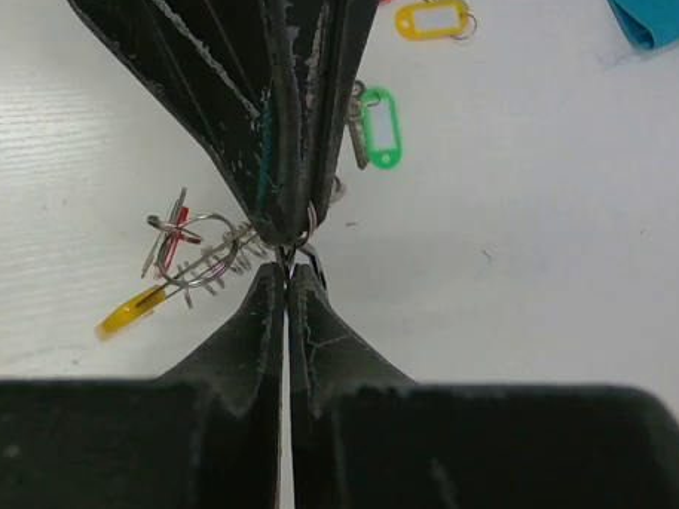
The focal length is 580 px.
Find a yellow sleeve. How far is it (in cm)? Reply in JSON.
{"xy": [132, 315], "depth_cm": 29.8}
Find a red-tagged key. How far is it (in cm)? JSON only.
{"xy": [173, 241], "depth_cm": 30.7}
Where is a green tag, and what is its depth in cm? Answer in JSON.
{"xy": [378, 129], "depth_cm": 34.3}
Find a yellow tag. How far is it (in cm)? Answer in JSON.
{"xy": [433, 18], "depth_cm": 35.9}
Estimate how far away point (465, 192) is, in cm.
35.3
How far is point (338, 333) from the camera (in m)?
0.097
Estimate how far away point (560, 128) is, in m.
0.375
